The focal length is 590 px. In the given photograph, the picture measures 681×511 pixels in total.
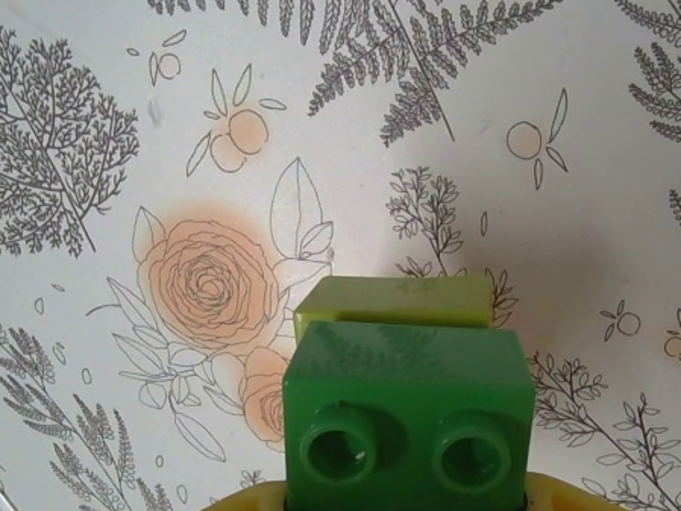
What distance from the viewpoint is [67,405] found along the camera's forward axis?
19.1cm

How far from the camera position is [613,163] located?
13.1 cm

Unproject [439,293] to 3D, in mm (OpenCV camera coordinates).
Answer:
(17, 7, 101)

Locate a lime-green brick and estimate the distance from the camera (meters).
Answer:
(396, 299), 0.099 meters

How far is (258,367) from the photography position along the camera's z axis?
0.556 ft

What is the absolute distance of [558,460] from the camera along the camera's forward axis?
15.5 centimetres

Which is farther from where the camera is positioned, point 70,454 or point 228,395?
point 70,454

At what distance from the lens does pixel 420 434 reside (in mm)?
74

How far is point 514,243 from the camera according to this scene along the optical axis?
0.142 metres

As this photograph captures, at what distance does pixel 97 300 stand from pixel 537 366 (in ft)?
0.409

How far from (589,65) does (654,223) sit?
39mm

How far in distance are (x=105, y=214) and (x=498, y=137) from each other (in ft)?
0.348

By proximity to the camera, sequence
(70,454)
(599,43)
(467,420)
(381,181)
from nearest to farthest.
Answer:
(467,420)
(599,43)
(381,181)
(70,454)

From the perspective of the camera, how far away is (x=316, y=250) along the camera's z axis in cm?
15.5

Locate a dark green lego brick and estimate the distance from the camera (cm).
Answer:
[405,379], 7.4 cm

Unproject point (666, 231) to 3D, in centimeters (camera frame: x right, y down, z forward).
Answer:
(7.6, -0.6, 13.2)

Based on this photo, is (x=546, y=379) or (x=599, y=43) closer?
(x=599, y=43)

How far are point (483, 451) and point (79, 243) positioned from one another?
137 mm

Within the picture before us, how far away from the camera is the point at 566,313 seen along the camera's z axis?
14.3cm
